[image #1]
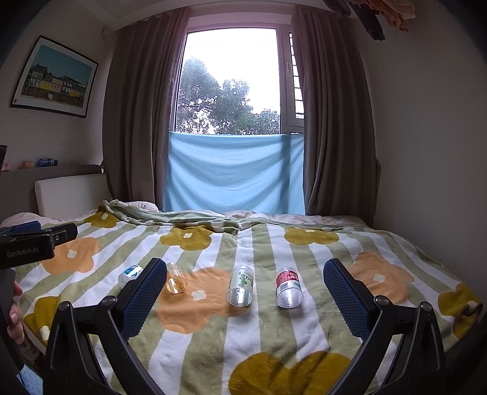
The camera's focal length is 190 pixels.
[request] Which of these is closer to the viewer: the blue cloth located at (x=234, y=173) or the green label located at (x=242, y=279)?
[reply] green label
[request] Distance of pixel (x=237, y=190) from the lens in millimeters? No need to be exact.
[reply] 1392
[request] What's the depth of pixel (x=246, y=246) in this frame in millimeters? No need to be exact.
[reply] 759
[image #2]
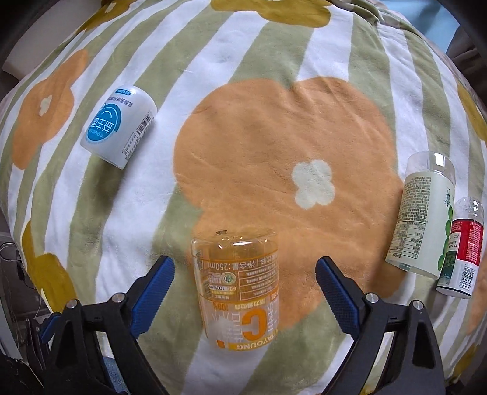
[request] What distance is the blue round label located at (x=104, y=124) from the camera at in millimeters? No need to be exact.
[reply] 122
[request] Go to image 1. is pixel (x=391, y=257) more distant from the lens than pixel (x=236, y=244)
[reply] no
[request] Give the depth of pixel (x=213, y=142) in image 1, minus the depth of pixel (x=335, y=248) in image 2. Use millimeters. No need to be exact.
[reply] 1189
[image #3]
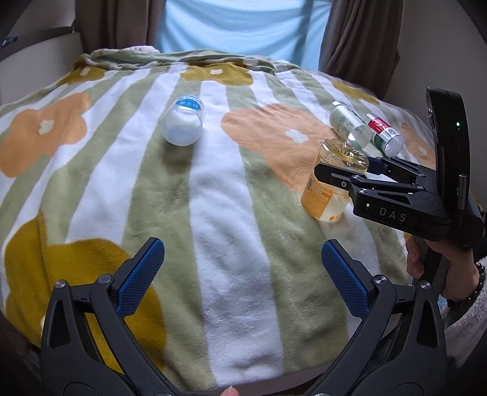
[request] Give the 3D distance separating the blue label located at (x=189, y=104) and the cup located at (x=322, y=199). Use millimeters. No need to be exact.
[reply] 217
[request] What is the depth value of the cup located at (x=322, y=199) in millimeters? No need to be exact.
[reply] 189
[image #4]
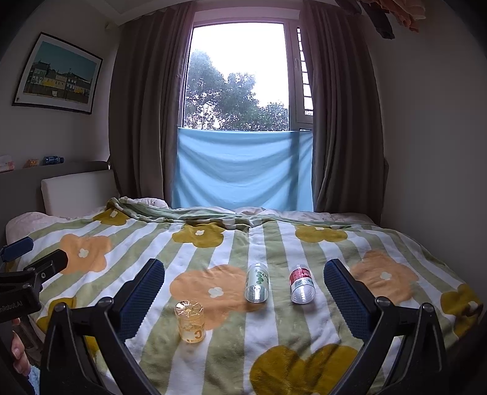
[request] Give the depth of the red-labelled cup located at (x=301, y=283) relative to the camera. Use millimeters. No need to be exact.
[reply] 416
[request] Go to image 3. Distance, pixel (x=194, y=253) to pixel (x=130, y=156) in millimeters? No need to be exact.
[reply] 169
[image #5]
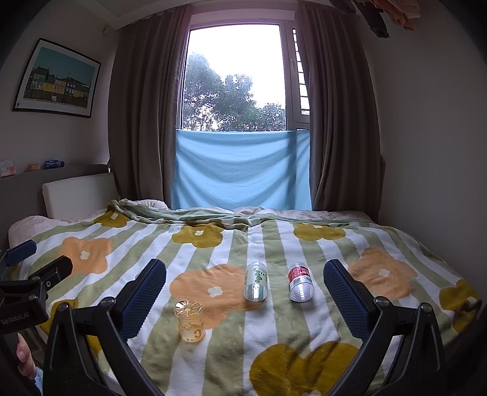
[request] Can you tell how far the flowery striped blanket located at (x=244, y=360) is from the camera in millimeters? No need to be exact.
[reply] 272
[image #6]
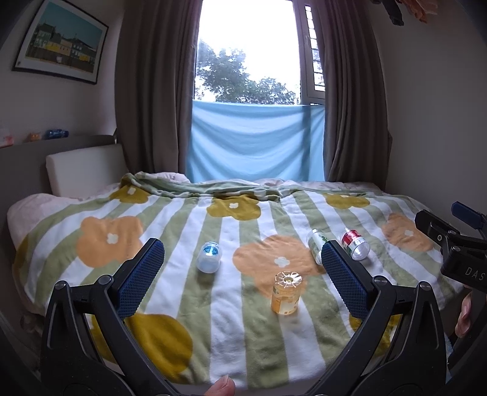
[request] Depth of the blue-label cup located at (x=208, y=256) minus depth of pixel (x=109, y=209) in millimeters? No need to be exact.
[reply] -200
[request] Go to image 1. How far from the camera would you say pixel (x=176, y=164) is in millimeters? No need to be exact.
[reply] 1361
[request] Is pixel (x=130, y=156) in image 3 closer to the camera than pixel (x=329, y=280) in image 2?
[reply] no
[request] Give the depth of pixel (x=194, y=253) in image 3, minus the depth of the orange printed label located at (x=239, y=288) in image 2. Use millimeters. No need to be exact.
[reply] 48
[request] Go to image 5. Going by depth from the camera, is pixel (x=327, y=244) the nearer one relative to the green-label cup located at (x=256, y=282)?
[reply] no
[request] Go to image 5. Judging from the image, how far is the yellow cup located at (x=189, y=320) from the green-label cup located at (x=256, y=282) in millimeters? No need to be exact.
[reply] 193
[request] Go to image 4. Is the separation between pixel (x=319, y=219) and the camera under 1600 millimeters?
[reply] yes
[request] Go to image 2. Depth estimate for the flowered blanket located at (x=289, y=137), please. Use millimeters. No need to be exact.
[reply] 167
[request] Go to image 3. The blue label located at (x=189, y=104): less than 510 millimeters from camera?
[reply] yes
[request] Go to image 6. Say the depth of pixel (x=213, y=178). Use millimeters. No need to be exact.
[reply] 1435
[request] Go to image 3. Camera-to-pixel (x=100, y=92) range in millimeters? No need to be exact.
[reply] 346
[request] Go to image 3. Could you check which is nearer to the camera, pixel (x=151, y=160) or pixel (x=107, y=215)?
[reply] pixel (x=107, y=215)
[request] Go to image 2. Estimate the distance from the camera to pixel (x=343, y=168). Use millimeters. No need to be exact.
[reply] 159
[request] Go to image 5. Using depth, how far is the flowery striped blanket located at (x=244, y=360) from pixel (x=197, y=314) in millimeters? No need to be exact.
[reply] 131
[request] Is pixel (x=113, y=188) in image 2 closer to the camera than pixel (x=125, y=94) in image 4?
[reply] yes
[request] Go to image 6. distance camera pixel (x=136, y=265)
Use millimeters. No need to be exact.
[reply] 78
